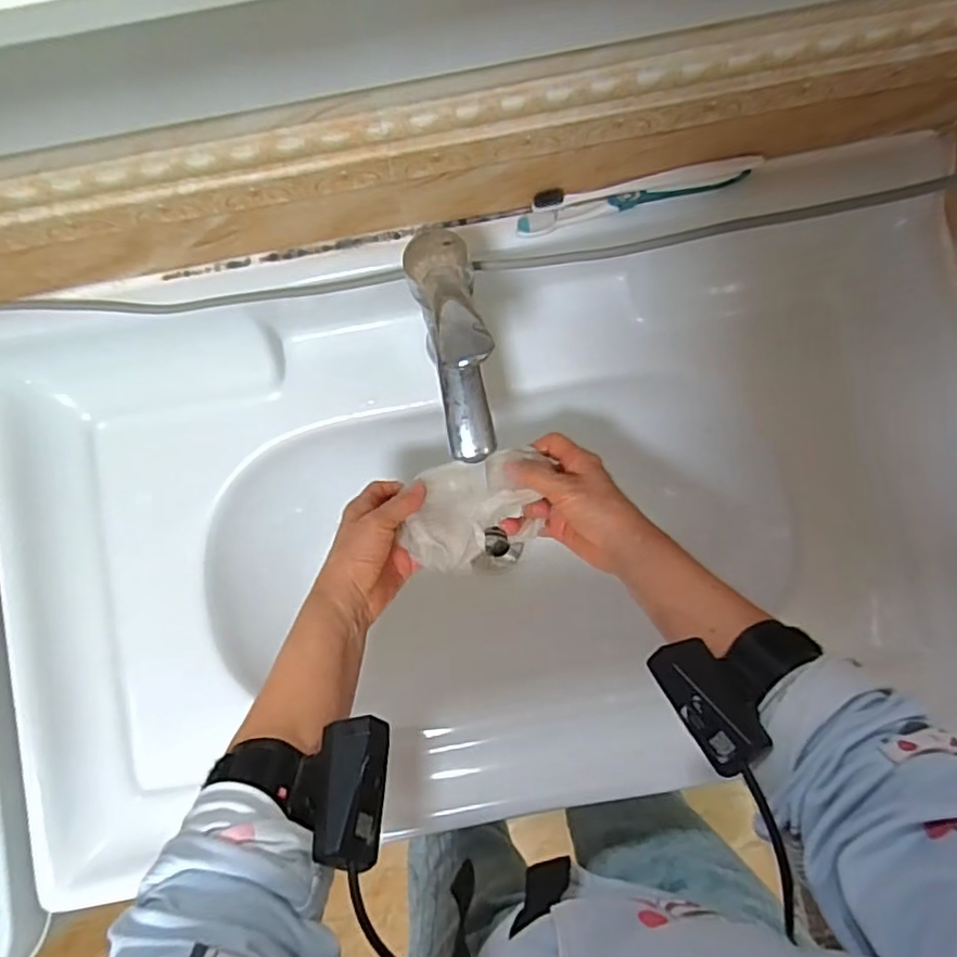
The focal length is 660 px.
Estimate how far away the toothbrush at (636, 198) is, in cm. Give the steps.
Edge pixels: (517, 218), (745, 178)
Actual size parallel to the image plane ≈ 18.0 cm
Size in pixels = √((745 − 517)² + (218 − 178)²) = 231 px
Distance = focal length × actual size ÷ size in pixels = 660 × 18.0 ÷ 231 = 51.4 cm
